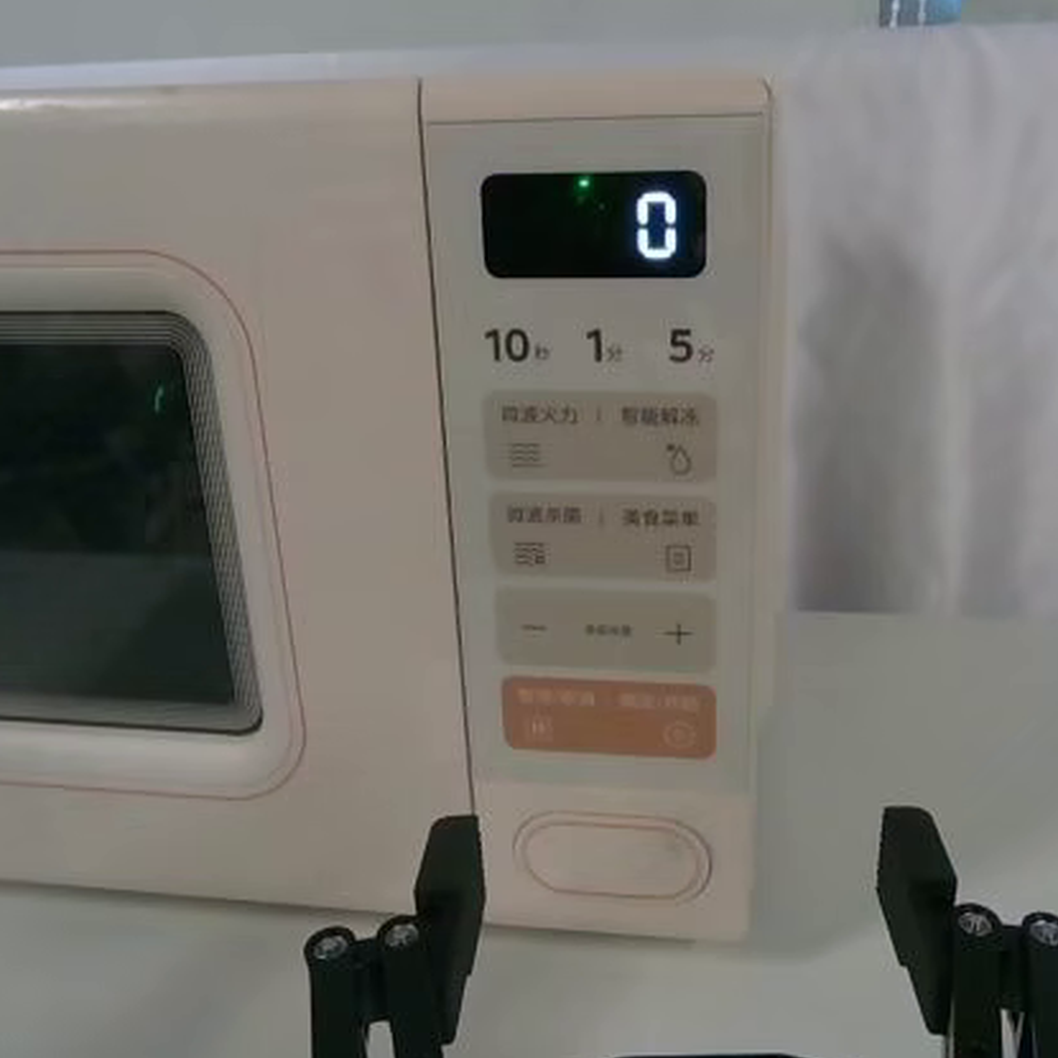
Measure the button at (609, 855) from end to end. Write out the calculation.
Actual size ≈ 5.7 cm
Edge pixels: (515, 851), (709, 861)
Apparent size = √((709 − 515)² + (861 − 851)²) = 194 px
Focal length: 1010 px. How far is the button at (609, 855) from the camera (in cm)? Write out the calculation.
Depth = focal length × actual size ÷ apparent size = 1010 × 5.7 ÷ 194 = 29.7 cm
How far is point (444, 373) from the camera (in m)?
0.253
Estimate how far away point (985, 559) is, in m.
0.628
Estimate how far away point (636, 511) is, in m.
0.258
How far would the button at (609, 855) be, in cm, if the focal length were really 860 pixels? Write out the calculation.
Depth = focal length × actual size ÷ apparent size = 860 × 5.7 ÷ 194 = 25.3 cm
